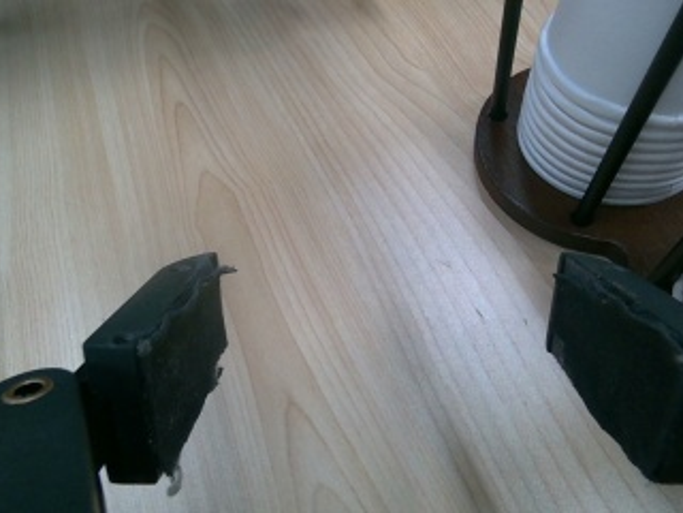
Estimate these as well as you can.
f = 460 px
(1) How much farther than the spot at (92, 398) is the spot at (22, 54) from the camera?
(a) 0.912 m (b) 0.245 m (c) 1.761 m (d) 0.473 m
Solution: b
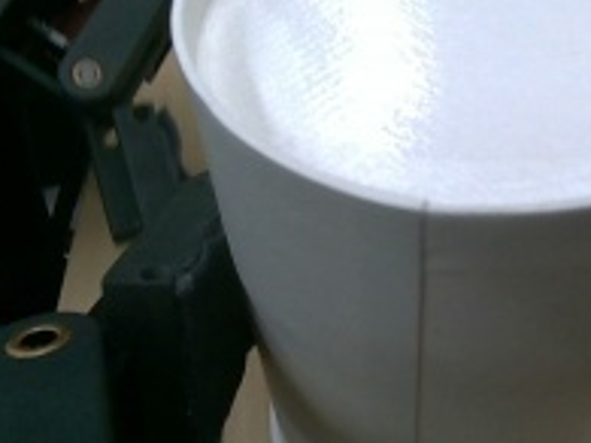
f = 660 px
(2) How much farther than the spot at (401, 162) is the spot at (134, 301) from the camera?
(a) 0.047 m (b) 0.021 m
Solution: b
